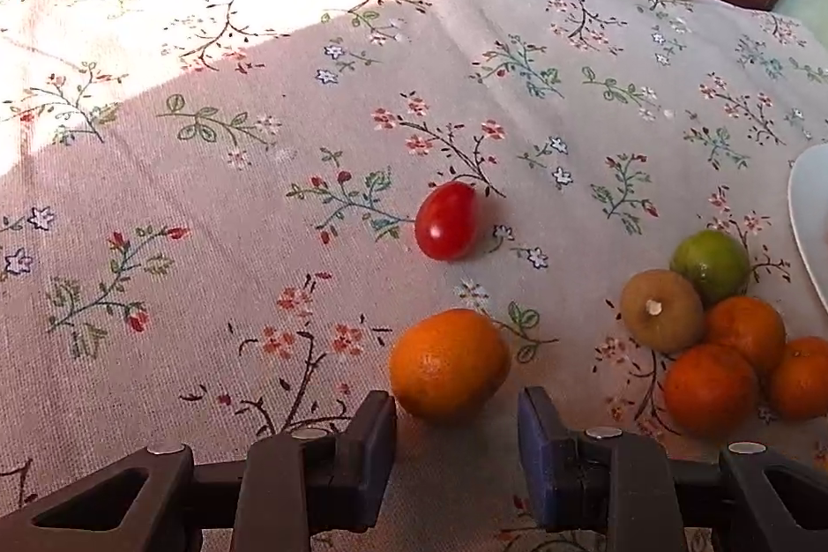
The estimated depth of the green fruit at (708,260) from the camera is 23.0 centimeters.
A gripper closing on the cherry tomato at (449,220) needs an opening of about 2.1 centimeters.
The Euclidean distance from the cherry tomato at (449,220) to the green fruit at (708,260) measures 9.7 centimeters.
The camera sees the cherry tomato at (449,220) at a depth of 20.9 centimeters.
